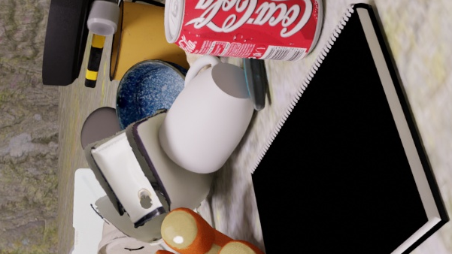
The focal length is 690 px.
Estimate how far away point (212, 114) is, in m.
0.605
